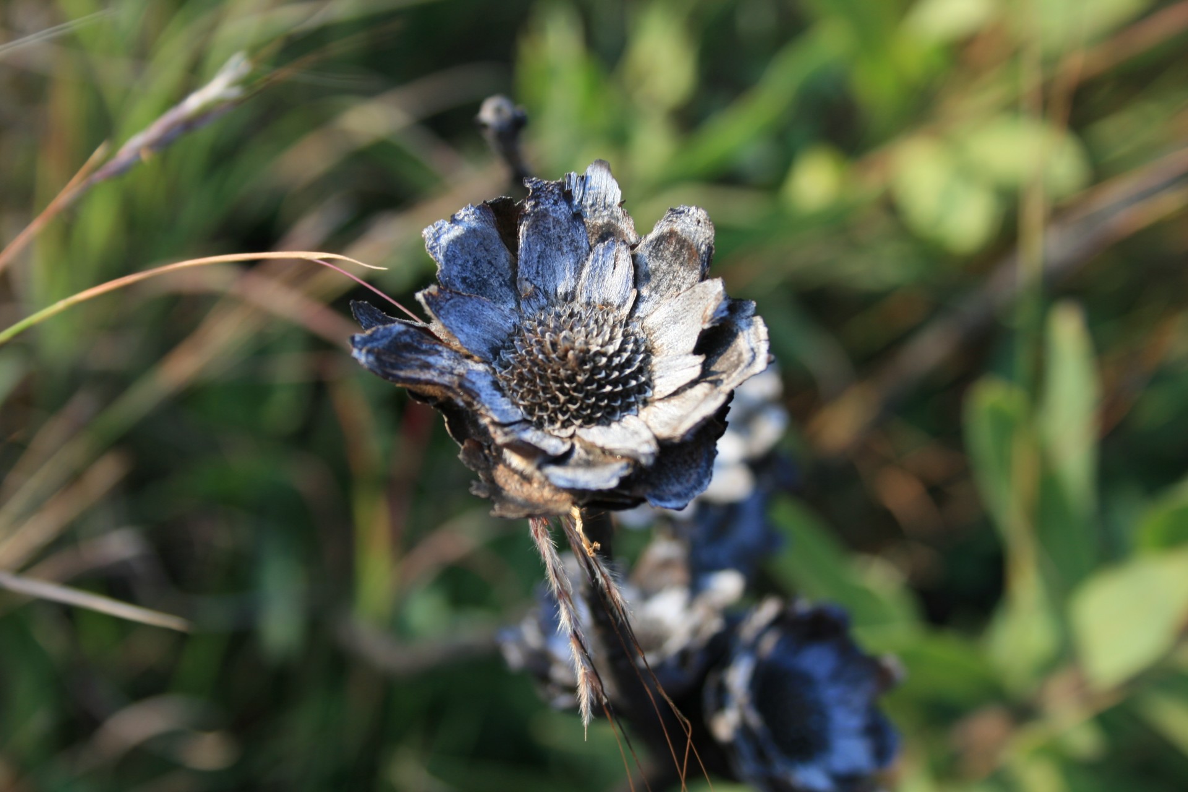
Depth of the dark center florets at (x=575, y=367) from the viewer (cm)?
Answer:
About 11.1 centimeters.
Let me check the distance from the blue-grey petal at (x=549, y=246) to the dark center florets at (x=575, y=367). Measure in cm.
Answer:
About 1.3 centimeters.
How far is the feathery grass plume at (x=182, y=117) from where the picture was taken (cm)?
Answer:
About 12.4 centimeters.
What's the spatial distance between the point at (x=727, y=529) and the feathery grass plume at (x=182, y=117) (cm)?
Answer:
About 8.6 centimeters.
